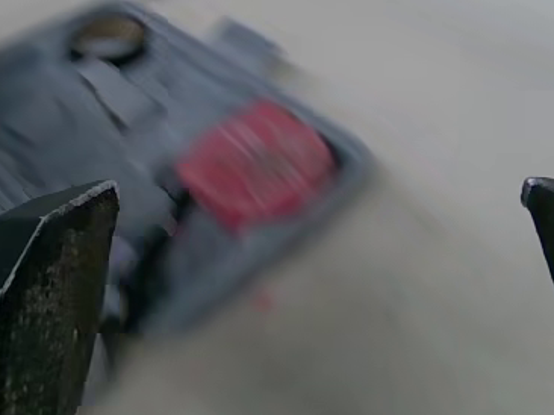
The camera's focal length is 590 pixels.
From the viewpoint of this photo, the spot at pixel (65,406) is 0.076 m away.
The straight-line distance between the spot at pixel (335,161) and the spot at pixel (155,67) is 0.111 m.
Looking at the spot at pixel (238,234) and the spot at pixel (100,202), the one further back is the spot at pixel (238,234).
